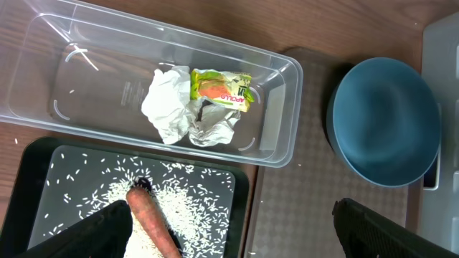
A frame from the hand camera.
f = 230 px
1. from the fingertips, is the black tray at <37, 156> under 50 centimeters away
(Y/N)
Y
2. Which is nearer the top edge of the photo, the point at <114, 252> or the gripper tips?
the gripper tips
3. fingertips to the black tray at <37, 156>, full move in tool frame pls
24.1 centimeters left / 8.5 centimeters down / 17.2 centimeters forward
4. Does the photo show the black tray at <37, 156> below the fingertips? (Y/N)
N
